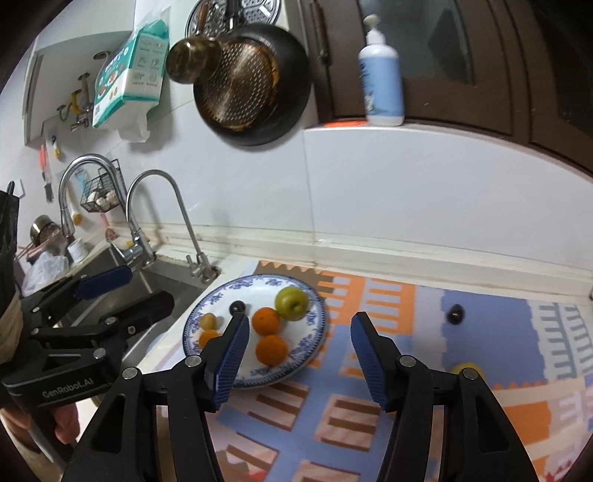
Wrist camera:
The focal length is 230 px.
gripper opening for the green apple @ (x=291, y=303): 2.0 in.
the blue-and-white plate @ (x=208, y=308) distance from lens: 14.1 in.
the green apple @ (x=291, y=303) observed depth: 12.2 in.
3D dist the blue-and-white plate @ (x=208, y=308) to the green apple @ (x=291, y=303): 6.0 in.
